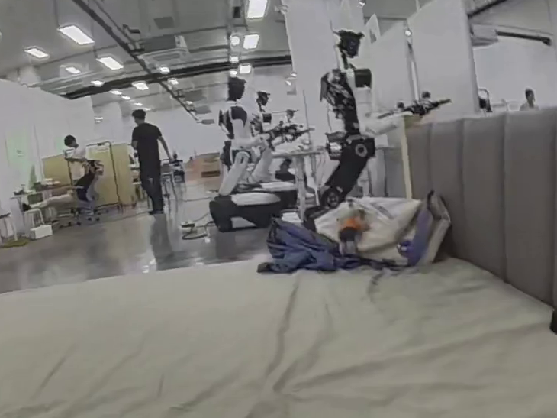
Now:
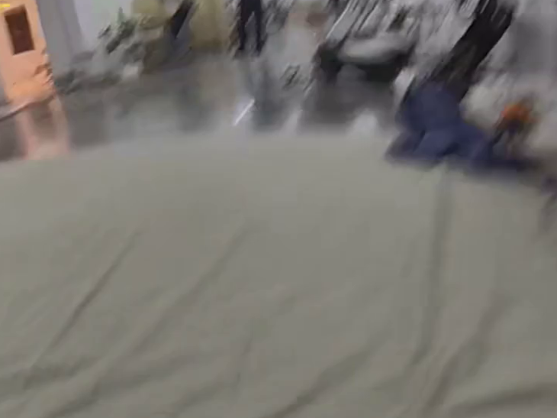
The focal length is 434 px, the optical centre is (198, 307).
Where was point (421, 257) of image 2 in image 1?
[275, 323]
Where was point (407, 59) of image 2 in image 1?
[291, 202]
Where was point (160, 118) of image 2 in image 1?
[71, 273]
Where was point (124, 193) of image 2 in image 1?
[63, 315]
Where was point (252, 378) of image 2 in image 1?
[166, 393]
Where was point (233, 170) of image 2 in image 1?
[143, 294]
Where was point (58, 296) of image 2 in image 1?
[27, 373]
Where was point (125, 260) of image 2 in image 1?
[72, 350]
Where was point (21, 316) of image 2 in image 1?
[2, 386]
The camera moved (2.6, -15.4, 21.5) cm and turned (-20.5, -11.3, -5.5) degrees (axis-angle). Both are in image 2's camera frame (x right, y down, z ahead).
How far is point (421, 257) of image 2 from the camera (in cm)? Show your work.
Match in image 1: (275, 323)
Lens distortion: too large to triangulate
Depth ≈ 46.5 cm
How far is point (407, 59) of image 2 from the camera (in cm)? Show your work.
Match in image 1: (291, 202)
Lens distortion: too large to triangulate
Depth ≈ 345.7 cm
